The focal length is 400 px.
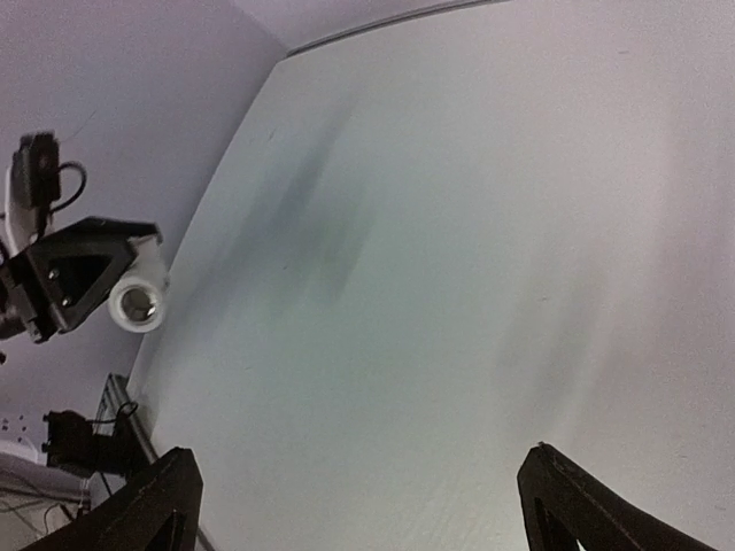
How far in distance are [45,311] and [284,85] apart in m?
0.534

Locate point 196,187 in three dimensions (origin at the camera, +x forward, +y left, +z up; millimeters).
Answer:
(708, 312, 171)

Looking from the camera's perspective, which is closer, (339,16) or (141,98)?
(339,16)

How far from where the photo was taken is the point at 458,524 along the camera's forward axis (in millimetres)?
221

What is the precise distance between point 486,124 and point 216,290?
0.393 meters

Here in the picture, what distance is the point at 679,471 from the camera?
0.492 ft

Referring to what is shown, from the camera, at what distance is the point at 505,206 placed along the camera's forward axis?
282 mm

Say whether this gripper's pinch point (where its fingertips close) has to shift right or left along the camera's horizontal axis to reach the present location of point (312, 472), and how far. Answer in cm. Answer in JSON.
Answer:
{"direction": "left", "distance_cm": 4.2}

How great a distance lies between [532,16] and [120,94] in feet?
2.146

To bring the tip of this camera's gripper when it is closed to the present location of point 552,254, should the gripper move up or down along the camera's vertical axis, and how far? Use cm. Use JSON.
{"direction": "up", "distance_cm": 6.6}

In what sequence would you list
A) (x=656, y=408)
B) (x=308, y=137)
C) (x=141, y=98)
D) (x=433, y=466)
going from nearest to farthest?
1. (x=656, y=408)
2. (x=433, y=466)
3. (x=308, y=137)
4. (x=141, y=98)

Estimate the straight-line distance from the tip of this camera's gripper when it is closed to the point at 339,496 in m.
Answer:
0.231

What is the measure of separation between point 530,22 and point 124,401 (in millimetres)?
824

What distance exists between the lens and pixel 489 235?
0.283 metres

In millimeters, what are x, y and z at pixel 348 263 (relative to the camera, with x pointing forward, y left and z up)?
(368, 10, 12)

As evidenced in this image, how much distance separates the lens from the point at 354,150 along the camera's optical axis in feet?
1.384

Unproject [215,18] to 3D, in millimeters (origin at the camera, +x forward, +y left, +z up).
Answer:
(641, 287, 514)

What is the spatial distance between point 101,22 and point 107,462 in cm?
74.5

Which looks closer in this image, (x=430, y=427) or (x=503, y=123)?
(x=430, y=427)

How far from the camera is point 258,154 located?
1.887ft

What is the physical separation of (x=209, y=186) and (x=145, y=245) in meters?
0.440

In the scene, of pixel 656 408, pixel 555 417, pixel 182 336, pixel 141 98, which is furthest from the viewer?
pixel 141 98

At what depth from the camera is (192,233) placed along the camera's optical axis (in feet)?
2.103

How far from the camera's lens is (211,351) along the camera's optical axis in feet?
1.549

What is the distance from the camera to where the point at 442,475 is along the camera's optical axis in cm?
24.2

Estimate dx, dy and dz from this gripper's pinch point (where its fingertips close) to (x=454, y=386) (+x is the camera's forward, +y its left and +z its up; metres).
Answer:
(0.167, -0.063, -0.025)

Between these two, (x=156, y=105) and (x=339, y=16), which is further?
(x=156, y=105)
